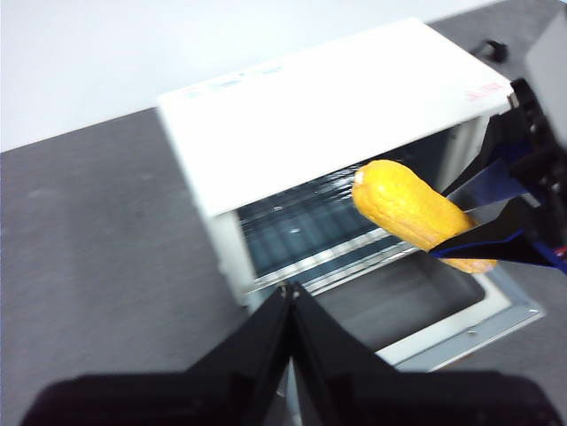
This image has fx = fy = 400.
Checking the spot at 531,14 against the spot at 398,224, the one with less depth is the spot at 398,224.
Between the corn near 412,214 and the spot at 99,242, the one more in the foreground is the corn near 412,214.
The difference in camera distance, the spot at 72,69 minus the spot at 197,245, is 0.122 m.
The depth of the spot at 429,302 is 0.493 m.
